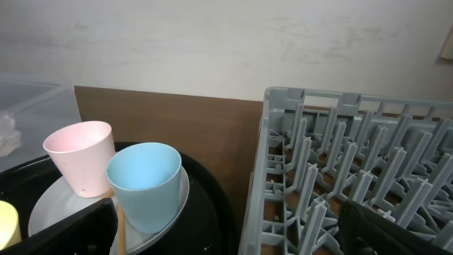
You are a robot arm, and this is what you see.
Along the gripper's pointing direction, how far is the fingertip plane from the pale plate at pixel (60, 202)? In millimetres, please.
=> 156 mm.
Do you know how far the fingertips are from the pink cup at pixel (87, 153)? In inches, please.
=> 9.3 in.
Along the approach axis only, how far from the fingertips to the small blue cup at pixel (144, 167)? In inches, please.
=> 6.3 in.
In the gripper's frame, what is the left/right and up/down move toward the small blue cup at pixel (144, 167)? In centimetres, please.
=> 9.8 cm to the left and 8.9 cm down.
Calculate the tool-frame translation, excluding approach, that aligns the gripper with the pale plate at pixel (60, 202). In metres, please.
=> 0.216 m to the left and 0.143 m down.
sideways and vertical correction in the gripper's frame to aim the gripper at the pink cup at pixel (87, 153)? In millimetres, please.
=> 162 mm to the left and 69 mm down.
